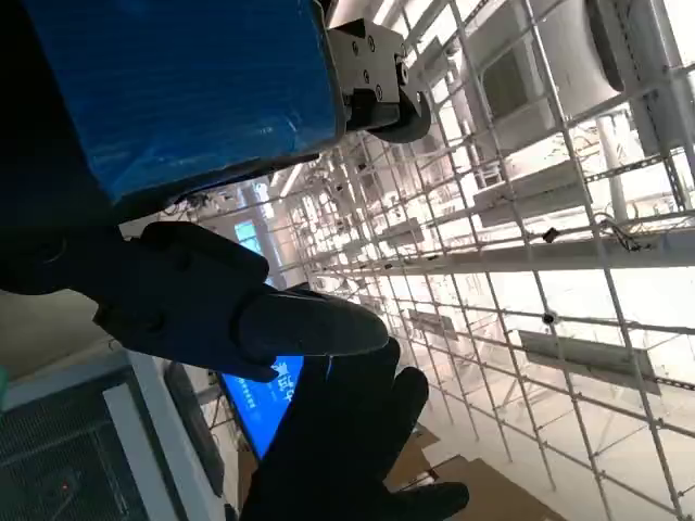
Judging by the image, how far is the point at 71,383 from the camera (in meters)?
1.03

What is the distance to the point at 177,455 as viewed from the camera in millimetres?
988

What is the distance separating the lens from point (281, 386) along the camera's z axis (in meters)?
1.23

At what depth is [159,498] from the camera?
97.1 centimetres

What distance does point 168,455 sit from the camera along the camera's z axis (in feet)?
3.23

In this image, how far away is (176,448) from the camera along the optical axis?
99.0 cm
